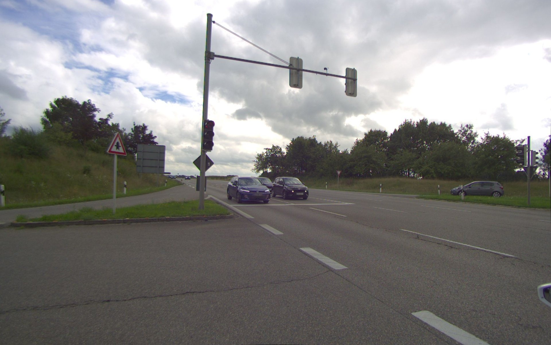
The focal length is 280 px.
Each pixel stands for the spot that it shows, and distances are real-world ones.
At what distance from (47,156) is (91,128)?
8.86 metres

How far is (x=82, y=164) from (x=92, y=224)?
2091 cm

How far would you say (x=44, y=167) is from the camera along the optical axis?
70.0ft

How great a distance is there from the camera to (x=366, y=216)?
1051 centimetres

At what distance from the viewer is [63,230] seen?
24.1 feet

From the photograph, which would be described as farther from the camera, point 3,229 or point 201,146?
point 201,146

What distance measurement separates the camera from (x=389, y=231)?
783cm

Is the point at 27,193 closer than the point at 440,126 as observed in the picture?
Yes

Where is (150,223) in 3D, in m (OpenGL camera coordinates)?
(-3.84, -1.41, -8.53)

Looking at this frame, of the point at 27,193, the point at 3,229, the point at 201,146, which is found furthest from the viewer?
the point at 27,193

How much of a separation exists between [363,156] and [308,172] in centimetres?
1616

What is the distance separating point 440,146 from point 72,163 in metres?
47.5

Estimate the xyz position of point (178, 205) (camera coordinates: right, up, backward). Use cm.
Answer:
(-393, -118, -1117)

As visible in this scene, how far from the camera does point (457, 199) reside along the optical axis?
62.9 feet

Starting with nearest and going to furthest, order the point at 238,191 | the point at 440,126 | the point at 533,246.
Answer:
the point at 533,246, the point at 238,191, the point at 440,126

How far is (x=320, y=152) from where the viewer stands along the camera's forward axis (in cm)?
6280

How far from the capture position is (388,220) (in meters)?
9.55

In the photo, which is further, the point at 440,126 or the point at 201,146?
the point at 440,126

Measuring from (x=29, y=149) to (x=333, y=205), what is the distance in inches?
926

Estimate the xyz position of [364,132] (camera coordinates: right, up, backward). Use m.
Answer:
(19.23, 8.97, -62.78)

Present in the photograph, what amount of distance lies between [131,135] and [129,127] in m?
2.11

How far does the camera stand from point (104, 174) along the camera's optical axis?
27.8 m

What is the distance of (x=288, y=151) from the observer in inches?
2541
